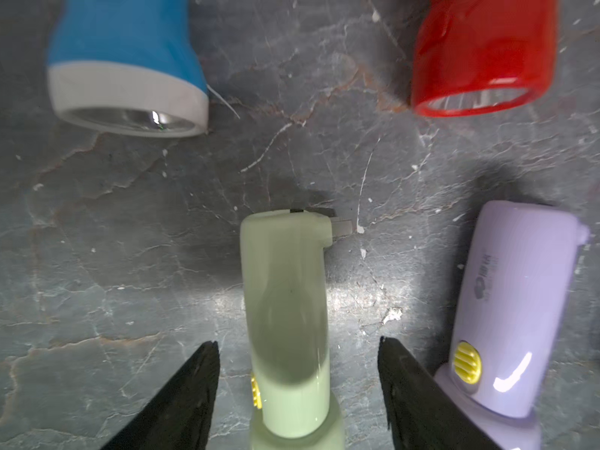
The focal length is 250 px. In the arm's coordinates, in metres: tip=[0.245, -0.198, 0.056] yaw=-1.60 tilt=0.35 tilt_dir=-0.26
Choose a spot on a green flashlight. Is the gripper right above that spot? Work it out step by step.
Green flashlight: at (286, 296)
Where the gripper would land: (299, 348)
Error right in the image ≈ -0.005 m
Error up in the image ≈ 0.019 m
Image right, in the arm's axes = (cos(yaw), sin(yaw)) = (cos(-1.60), sin(-1.60)) = (-0.029, -1.000)
Image up, in the arm's axes = (-sin(yaw), cos(yaw)) = (1.000, -0.029)
Move = error right × image right + error up × image up = -0.005 × (-0.029, -1.000) + 0.019 × (1.000, -0.029) = (0.019, 0.004) m
Goal = tip + move = (0.245, -0.198) + (0.019, 0.004) = (0.264, -0.194) m
Distance to move = √(0.019² + 0.004²) = 0.019 m
Lined up (within 0.02 m)? 0.019 < 0.02, so yes
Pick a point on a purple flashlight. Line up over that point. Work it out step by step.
Purple flashlight: at (517, 312)
Where the gripper would land: (299, 348)
Error right in the image ≈ 0.092 m
Error up in the image ≈ 0.010 m
Image right, in the arm's axes = (cos(yaw), sin(yaw)) = (cos(-1.60), sin(-1.60)) = (-0.029, -1.000)
Image up, in the arm's axes = (-sin(yaw), cos(yaw)) = (1.000, -0.029)
Move = error right × image right + error up × image up = 0.092 × (-0.029, -1.000) + 0.010 × (1.000, -0.029) = (0.007, -0.092) m
Goal = tip + move = (0.245, -0.198) + (0.007, -0.092) = (0.252, -0.290) m
Distance to move = √(0.007² + (-0.092)²) = 0.092 m
Lined up already (within 0.02 m)? 0.092 ≥ 0.02, so no
